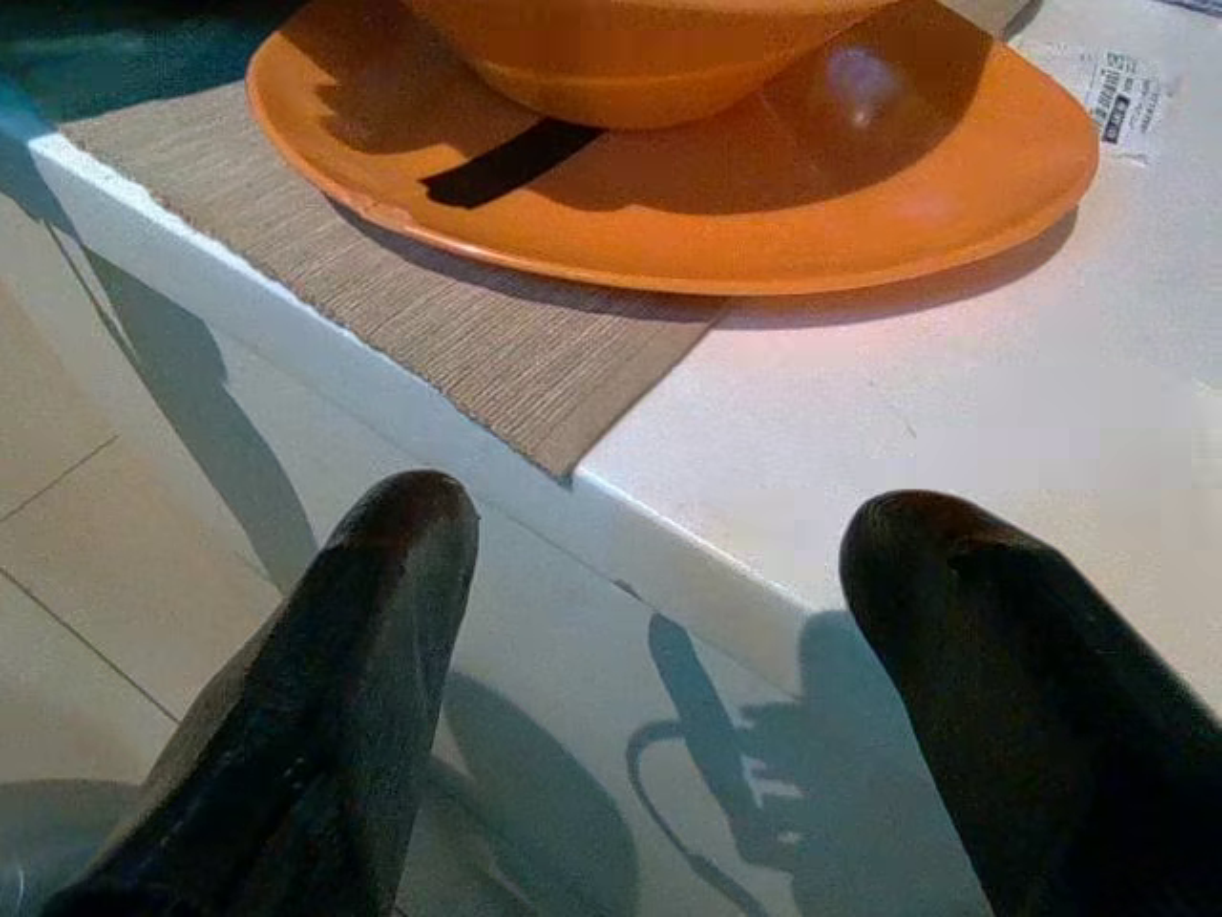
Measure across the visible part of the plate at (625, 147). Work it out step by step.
Real size ≈ 20.8 cm
Edge pixels: (275, 147), (1096, 147)
Apparent size = 1096 − 275 = 821 px
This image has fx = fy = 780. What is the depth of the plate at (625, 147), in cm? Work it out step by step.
Distance from the camera = focal length × real size ÷ apparent size = 780 × 20.8 ÷ 821 = 19.8 cm
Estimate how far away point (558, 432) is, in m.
0.164
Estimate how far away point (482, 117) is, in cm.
21.9
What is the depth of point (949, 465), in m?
0.163
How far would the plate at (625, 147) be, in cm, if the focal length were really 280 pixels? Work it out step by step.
Distance from the camera = focal length × real size ÷ apparent size = 280 × 20.8 ÷ 821 = 7.1 cm
